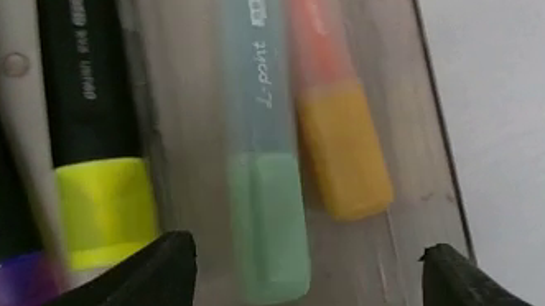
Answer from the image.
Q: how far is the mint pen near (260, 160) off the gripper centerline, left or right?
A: Left by 1.8cm
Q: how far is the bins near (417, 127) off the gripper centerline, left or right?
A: Right by 3.7cm
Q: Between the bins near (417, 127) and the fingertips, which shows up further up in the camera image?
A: The bins near (417, 127)
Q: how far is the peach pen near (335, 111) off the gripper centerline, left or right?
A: Right by 0.7cm
